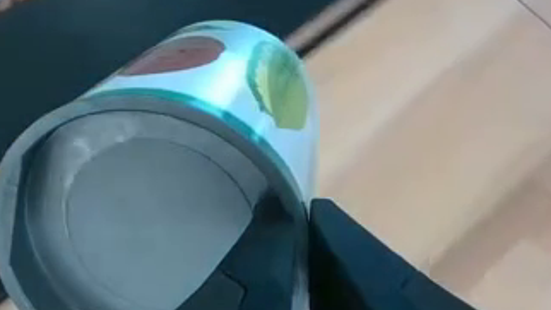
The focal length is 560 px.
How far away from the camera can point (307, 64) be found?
0.492 meters

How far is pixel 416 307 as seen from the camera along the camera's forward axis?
6.7 centimetres

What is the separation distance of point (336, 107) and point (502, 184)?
150 mm

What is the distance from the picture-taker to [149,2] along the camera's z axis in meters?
1.509

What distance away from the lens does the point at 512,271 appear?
49.0 cm

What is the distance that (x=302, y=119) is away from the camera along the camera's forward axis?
131 millimetres

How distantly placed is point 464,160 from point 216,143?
0.403m

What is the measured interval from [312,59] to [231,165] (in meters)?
0.398

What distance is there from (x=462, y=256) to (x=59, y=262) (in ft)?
1.415

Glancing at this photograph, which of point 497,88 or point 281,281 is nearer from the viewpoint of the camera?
point 281,281

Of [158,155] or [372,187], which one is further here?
[372,187]

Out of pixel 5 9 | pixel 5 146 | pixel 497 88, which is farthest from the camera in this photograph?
pixel 5 9

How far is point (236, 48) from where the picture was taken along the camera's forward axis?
132mm

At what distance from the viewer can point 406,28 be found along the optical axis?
1.672ft

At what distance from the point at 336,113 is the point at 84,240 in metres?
0.377

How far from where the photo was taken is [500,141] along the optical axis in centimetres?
47.9

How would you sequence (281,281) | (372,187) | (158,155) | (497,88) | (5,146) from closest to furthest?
(281,281) → (158,155) → (372,187) → (497,88) → (5,146)

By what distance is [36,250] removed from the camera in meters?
0.117

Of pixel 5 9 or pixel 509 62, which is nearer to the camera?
pixel 509 62

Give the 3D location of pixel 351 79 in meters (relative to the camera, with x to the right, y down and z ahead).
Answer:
(0.066, -0.067, 0.490)

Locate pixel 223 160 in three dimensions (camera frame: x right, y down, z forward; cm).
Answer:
(-1.0, 0.1, 10.8)

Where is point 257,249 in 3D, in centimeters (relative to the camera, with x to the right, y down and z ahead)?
(-0.3, 1.4, 8.2)

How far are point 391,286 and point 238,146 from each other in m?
0.039
